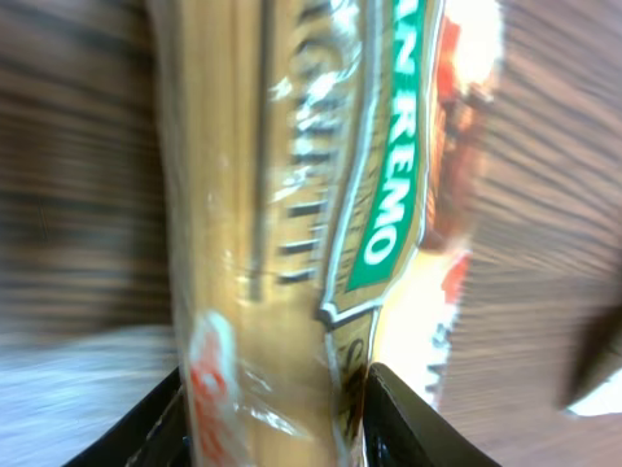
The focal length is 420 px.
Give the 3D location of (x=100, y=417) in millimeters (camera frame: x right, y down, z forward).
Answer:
(-55, 48, 106)

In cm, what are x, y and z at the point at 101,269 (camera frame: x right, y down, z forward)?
(-4.9, 0.8, 9.5)

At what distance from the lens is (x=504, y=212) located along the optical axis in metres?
0.17

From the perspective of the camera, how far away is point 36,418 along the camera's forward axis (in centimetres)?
9.7

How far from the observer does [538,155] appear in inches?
6.66

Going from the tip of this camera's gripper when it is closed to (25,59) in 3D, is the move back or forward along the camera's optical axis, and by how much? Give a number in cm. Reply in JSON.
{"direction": "back", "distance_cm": 1.8}

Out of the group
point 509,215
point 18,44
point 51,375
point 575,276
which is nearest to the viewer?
point 18,44

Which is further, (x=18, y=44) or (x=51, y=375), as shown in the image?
(x=51, y=375)

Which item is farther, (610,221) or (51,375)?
(610,221)

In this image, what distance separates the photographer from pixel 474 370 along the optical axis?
19.1 centimetres

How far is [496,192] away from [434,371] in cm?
7.6

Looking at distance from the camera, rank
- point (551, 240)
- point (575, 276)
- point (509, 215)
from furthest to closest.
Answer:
point (575, 276) > point (551, 240) > point (509, 215)

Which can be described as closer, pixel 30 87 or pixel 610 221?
pixel 30 87

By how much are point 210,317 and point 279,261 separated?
0.02 m

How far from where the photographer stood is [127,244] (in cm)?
9.7

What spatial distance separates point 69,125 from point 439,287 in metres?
0.13

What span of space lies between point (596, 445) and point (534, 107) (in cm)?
25.5

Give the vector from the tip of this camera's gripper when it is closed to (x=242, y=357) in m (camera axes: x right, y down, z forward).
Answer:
(-0.006, -0.011, -0.016)

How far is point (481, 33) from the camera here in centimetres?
13.5

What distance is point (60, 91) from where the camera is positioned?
0.266ft

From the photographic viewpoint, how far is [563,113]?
169 millimetres

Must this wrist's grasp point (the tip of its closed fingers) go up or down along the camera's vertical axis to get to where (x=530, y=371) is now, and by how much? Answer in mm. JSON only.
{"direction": "down", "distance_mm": 35}

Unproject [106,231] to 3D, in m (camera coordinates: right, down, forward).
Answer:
(-0.047, 0.000, 0.093)

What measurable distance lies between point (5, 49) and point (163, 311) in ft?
0.22

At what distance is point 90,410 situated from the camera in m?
0.10

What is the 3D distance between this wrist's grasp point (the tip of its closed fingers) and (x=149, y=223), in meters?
0.05

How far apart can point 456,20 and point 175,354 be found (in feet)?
0.41
